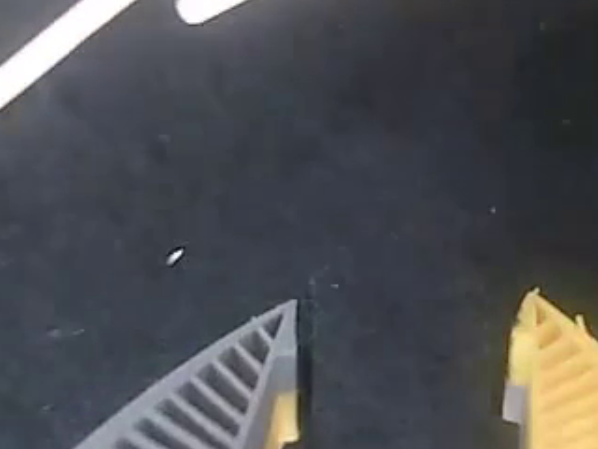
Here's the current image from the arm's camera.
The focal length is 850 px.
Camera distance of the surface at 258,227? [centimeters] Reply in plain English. The camera sees the surface at 258,227 at a depth of 17.6 cm.
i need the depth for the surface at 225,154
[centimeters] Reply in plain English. The surface at 225,154 is at a depth of 17.4 cm.
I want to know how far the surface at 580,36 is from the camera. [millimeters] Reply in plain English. The surface at 580,36 sits 158 mm from the camera.
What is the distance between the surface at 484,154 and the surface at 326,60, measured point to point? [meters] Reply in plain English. A straight line from the surface at 484,154 to the surface at 326,60 would be 0.036 m long.
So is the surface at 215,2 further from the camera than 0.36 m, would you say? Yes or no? no
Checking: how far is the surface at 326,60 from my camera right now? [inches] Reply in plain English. The camera is separated from the surface at 326,60 by 6.5 in.
